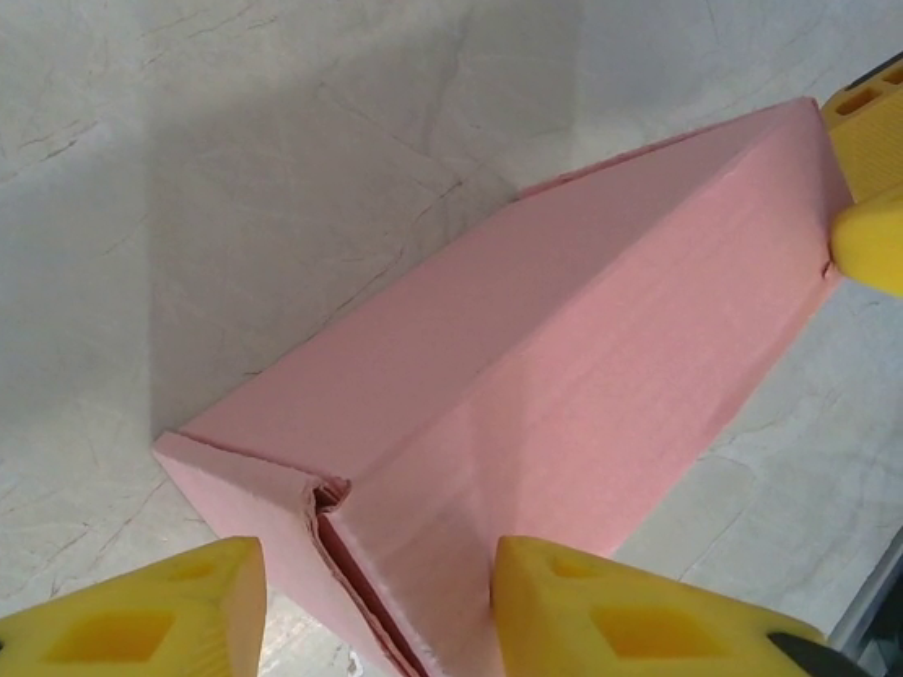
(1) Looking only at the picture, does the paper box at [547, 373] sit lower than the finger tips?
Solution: No.
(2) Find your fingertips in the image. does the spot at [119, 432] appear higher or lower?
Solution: In the image, the spot at [119, 432] appears higher than the fingertips.
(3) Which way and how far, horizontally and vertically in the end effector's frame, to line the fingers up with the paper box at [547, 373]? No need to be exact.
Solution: In the gripper's frame, pointing the fingers straight at the paper box at [547, 373] calls for a shift of 0.03 m right and 0.02 m up.
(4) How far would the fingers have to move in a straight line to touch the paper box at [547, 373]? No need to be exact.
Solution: Right now, the paper box at [547, 373] is 0.04 m from the gripper tips.
